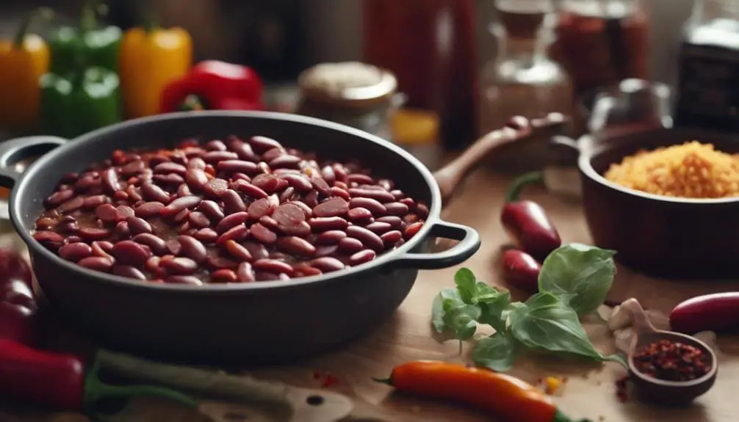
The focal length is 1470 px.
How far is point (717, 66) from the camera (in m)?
1.059
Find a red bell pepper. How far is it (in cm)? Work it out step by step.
Pixel: (214, 89)
Endpoints: (161, 94), (261, 84)
Size in the image = sqrt((261 - 161)**2 + (94 - 84)**2) = 100 px
Real size ~ 8.2 cm
Depth = focal length * real size / size in the image = 1470 * 8.2 / 100 = 120.5 cm
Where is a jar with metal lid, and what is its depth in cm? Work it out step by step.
Pixel: (350, 95)
Endpoints: (298, 84), (397, 106)
Size in the image = sqrt((397 - 298)**2 + (106 - 84)**2) = 101 px
Real size ~ 7.4 cm
Depth = focal length * real size / size in the image = 1470 * 7.4 / 101 = 107.7 cm
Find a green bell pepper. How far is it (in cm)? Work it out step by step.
Pixel: (80, 102)
Endpoints: (41, 113), (120, 90)
Size in the image = sqrt((120 - 41)**2 + (113 - 90)**2) = 82 px
Real size ~ 6.6 cm
Depth = focal length * real size / size in the image = 1470 * 6.6 / 82 = 118.3 cm
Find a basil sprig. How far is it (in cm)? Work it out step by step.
Pixel: (534, 315)
Endpoints: (438, 332), (610, 288)
Size in the image = sqrt((610 - 438)**2 + (332 - 288)**2) = 178 px
Real size ~ 10.5 cm
Depth = focal length * real size / size in the image = 1470 * 10.5 / 178 = 86.7 cm
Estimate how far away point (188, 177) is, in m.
0.900
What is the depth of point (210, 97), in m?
1.209
